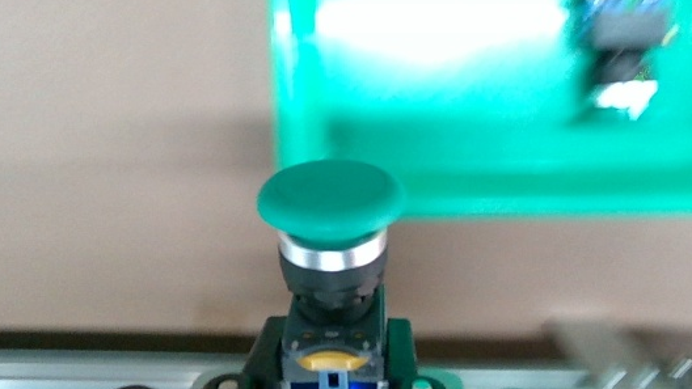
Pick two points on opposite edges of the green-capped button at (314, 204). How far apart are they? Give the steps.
True size ≈ 3.5 cm
Endpoints: (257, 204), (403, 204)
Size in pixels = 403 − 257 = 146 px
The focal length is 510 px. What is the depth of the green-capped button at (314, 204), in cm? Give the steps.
Depth = focal length × true size / size in pixels = 510 × 3.5 / 146 = 12.2 cm
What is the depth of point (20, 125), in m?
0.28
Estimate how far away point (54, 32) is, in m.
0.27
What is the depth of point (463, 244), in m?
0.28
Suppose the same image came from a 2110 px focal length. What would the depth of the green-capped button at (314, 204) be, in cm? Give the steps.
Depth = focal length × true size / size in pixels = 2110 × 3.5 / 146 = 50.6 cm
